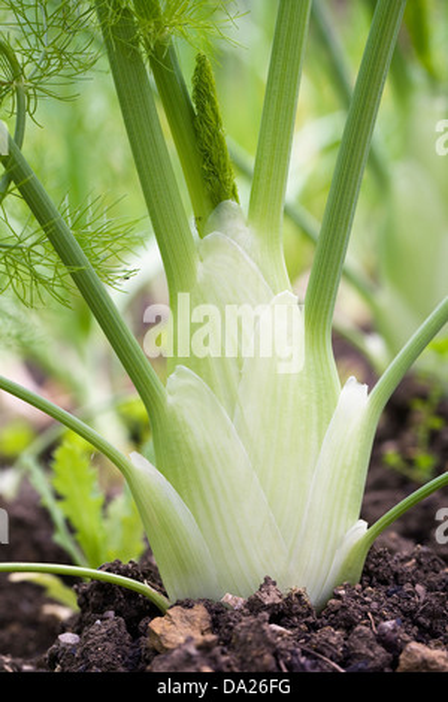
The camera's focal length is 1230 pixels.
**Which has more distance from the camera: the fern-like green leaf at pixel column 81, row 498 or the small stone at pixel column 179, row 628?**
I'd go with the fern-like green leaf.

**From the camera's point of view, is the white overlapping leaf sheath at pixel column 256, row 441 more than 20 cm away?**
yes

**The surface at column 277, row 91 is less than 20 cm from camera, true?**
no

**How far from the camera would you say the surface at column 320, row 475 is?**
40.0 cm.

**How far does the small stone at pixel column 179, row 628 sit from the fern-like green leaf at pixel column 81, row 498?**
Estimated: 13.3 cm.

